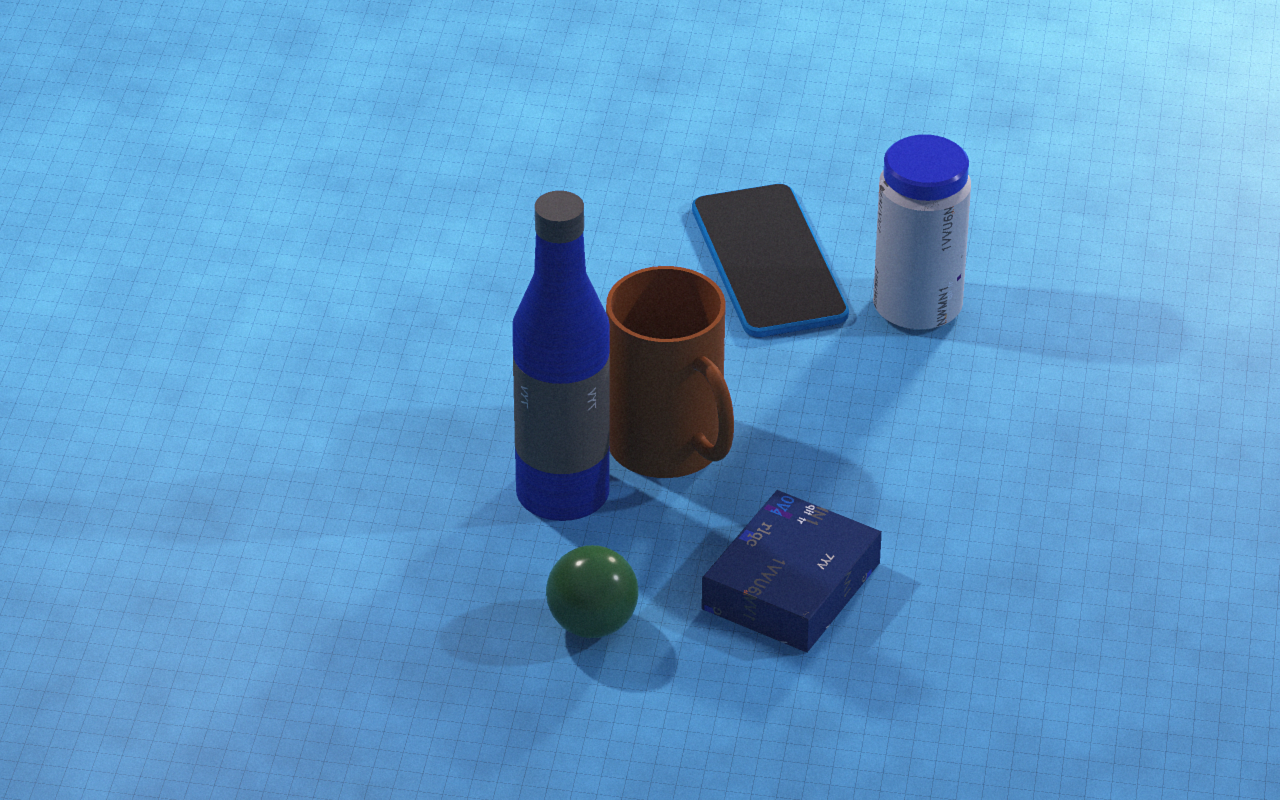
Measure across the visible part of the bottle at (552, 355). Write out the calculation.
True size ~ 5.9 cm
Edges: (513, 356), (609, 354)
Apparent size = sqrt((609 - 513)**2 + (356 - 354)**2) = 96 px
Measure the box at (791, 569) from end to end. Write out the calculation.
True size ~ 8.2 cm
Edges: (730, 544), (853, 595)
Apparent size = sqrt((853 - 730)**2 + (595 - 544)**2) = 133 px
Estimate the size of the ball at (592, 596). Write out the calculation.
True size ~ 5.6 cm
Edges: (592, 545), (592, 637)
Apparent size = 637 - 545 = 92 px
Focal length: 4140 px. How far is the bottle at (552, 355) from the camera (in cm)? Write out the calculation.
Distance from the camera = focal length * true size / apparent size = 4140 * 5.9 / 96 = 254.4 cm
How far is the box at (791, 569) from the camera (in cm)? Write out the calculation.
Distance from the camera = focal length * true size / apparent size = 4140 * 8.2 / 133 = 255.2 cm
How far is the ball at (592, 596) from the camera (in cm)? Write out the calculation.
Distance from the camera = focal length * true size / apparent size = 4140 * 5.6 / 92 = 252.0 cm
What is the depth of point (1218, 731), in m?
2.492
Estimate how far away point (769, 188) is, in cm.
287.7
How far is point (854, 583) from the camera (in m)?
2.573
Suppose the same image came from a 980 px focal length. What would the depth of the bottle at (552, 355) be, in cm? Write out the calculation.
Distance from the camera = focal length * true size / apparent size = 980 * 5.9 / 96 = 60.2 cm
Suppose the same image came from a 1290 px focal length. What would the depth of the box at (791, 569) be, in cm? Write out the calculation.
Distance from the camera = focal length * true size / apparent size = 1290 * 8.2 / 133 = 79.5 cm
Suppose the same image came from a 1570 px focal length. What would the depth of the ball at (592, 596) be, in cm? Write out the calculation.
Distance from the camera = focal length * true size / apparent size = 1570 * 5.6 / 92 = 95.6 cm
